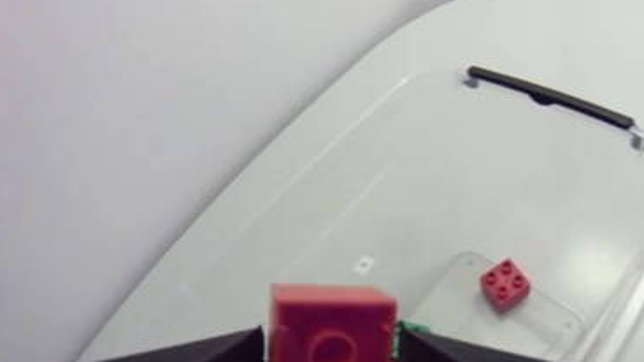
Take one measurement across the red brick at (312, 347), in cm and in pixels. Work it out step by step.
Physical span ≈ 3.2 cm
Opposite edges: (267, 347), (390, 347)
Span in the image = 390 - 267 = 123 px
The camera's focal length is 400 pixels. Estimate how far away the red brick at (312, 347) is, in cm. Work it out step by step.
Depth = focal length * physical span / span in the image = 400 * 3.2 / 123 = 10.4 cm
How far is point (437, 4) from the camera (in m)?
0.727
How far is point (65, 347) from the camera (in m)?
0.470
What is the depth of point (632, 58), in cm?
40.3
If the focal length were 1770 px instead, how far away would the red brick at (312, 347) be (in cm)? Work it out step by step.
Depth = focal length * physical span / span in the image = 1770 * 3.2 / 123 = 46.0 cm
